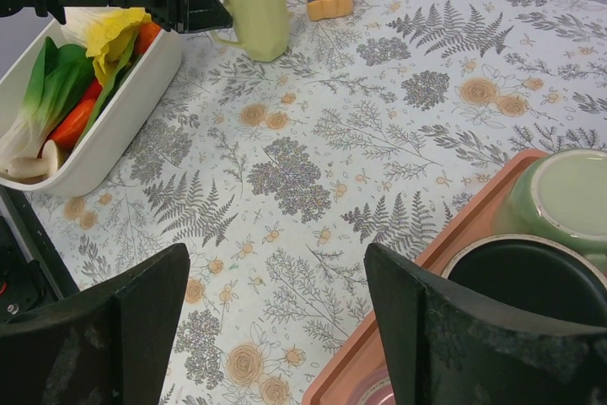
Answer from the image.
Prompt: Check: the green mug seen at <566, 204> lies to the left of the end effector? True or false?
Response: False

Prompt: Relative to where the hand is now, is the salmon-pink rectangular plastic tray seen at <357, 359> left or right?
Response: Right

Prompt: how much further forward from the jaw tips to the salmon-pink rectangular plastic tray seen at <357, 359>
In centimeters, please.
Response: 2.6 cm

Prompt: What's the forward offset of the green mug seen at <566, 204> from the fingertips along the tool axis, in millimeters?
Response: 85 mm

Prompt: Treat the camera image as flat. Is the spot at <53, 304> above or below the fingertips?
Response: Below

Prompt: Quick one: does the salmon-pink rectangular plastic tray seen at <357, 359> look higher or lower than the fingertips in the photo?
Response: Lower

